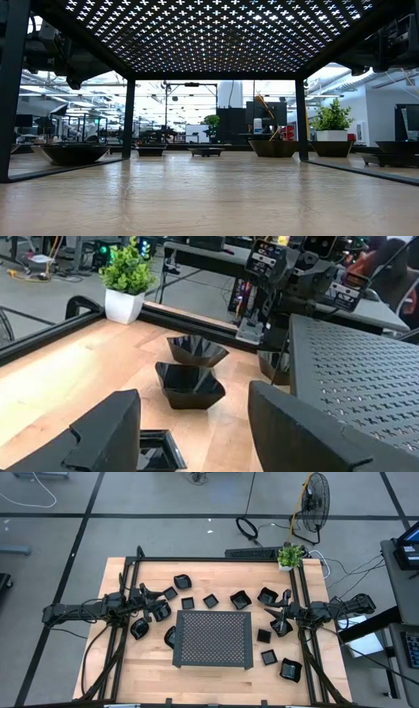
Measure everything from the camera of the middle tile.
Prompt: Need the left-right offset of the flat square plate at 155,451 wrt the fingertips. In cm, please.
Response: It comes to 1.5 cm left.

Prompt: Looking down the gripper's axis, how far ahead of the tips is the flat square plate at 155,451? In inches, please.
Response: Still 8.4 in.

